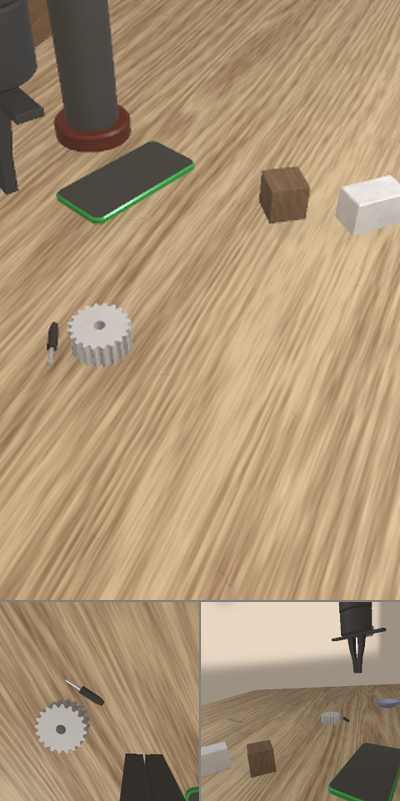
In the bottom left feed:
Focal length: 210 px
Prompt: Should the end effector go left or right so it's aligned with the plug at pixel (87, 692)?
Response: left

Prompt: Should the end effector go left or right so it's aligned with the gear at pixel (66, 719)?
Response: left

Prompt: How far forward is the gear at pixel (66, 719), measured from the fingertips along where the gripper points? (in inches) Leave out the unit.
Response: 4.2

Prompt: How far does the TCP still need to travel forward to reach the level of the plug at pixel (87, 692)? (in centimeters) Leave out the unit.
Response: 12.2

